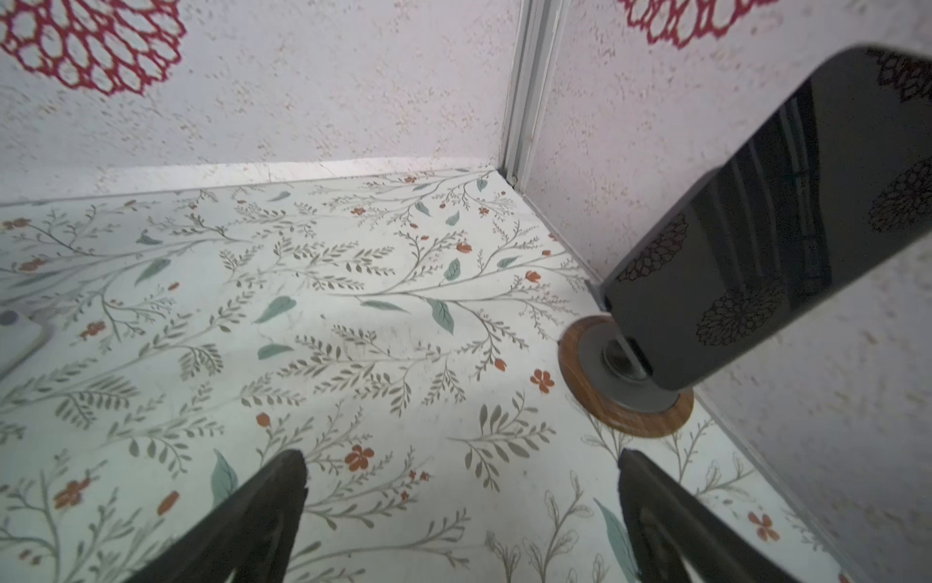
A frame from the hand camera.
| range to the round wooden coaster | 21.1 centimetres |
